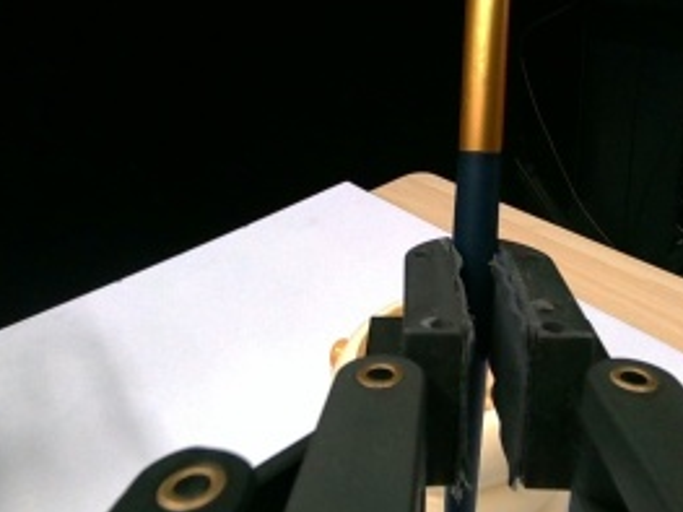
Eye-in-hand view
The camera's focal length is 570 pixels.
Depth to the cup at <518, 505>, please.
The scene depth at the cup at <518, 505> is 21.8 cm.

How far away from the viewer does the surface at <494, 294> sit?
The z-distance from the camera to the surface at <494, 294> is 8.7 cm.

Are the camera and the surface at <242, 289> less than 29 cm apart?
nope

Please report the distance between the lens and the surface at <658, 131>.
The scene depth at the surface at <658, 131> is 115.2 cm.

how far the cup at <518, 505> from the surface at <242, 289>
The cup at <518, 505> and the surface at <242, 289> are 32.3 cm apart.

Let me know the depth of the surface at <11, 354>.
The picture puts the surface at <11, 354> at a depth of 48.0 cm.

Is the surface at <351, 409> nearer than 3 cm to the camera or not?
nope

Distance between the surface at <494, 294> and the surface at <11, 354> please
The surface at <11, 354> lies at a distance from the surface at <494, 294> of about 48.8 cm.

